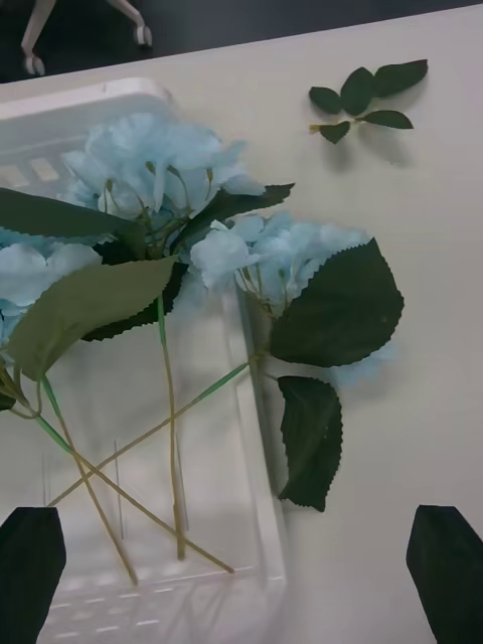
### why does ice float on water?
Ice is less dense than liquid water because its molecules spread out into an open crystal structure when it freezes.

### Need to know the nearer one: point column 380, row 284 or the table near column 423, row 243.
point column 380, row 284

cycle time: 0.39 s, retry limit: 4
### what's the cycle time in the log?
The cycle time is 0.39 s.

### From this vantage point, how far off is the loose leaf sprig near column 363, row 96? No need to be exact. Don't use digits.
three hundred eighty-four millimetres

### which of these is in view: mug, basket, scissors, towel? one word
Basket

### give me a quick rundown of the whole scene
Artificial-looking pale blue flowers with green leaves lie in and over the edge of a white plastic basket on a white surface. A small sprig of leaves sits by itself off to the side. The dark gripper jaws show at the bottom corners, and part of a wheeled base is visible on the dark floor behind.

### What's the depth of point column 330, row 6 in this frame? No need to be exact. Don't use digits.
one thousand four hundred eleven millimetres

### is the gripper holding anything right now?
No, the jaws are open with nothing between them.

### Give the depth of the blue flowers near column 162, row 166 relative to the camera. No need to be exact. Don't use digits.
two hundred forty-six millimetres

